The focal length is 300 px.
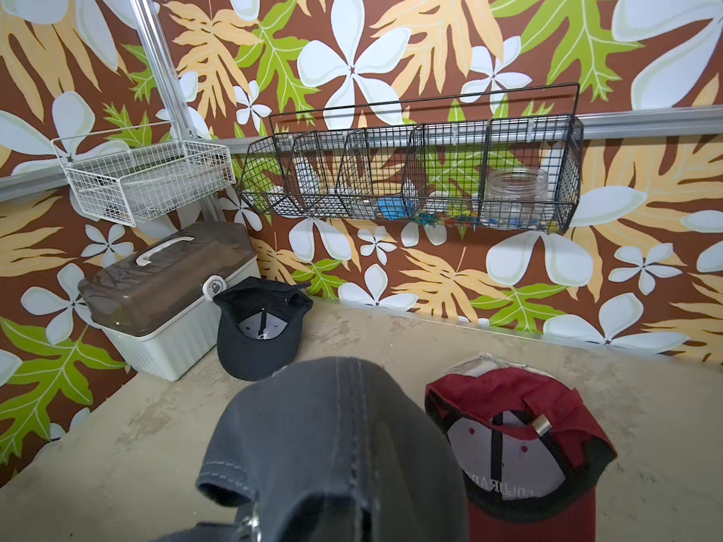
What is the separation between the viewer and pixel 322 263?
82.4cm

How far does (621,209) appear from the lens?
50.6 cm

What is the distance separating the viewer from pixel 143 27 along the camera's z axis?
650 millimetres

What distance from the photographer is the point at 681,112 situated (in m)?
0.405

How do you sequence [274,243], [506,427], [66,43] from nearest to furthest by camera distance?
[506,427]
[66,43]
[274,243]

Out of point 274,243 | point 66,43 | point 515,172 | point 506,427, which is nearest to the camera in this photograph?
point 506,427

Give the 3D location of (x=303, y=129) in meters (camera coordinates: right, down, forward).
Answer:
(-0.123, -0.283, 0.653)

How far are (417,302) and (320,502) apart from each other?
71.4 cm

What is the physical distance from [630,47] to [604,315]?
1.399 feet

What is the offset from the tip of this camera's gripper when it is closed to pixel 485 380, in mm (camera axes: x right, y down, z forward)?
(173, 92, 329)

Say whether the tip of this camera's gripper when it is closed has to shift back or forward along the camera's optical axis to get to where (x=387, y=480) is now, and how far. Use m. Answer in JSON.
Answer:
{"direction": "back", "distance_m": 0.025}

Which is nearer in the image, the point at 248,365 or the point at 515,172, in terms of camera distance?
the point at 515,172

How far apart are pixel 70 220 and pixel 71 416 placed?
37.6cm

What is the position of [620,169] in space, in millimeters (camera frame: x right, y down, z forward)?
(411, -151, 481)

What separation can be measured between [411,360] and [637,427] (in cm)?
36.2

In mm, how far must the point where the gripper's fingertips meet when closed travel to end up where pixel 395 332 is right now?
616

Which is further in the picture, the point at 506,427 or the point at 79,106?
the point at 79,106

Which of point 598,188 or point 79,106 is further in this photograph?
point 79,106

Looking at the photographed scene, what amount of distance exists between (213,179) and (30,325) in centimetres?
41.6

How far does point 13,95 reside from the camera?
50.1cm

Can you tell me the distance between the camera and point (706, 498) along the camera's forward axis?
1.254ft

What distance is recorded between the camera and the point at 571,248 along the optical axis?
56.6 cm

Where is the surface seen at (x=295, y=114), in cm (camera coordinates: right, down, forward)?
(-13.9, -30.8, 64.3)

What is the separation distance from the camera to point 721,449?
0.426 m

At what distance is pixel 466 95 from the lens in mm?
486

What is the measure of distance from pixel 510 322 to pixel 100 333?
90.5 centimetres

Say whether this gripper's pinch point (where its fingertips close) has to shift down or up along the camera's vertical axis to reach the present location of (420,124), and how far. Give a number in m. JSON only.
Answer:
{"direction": "up", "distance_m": 0.290}
